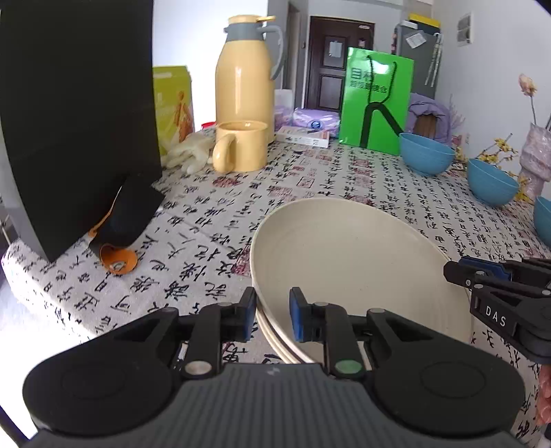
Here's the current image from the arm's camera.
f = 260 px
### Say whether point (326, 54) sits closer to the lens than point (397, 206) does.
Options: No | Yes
No

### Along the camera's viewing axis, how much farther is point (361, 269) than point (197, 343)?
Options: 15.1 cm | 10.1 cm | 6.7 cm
15.1 cm

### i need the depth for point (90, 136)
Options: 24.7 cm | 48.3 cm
24.7 cm

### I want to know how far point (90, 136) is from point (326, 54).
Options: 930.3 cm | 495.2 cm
495.2 cm

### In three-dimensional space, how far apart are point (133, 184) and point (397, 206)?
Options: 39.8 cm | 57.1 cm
39.8 cm

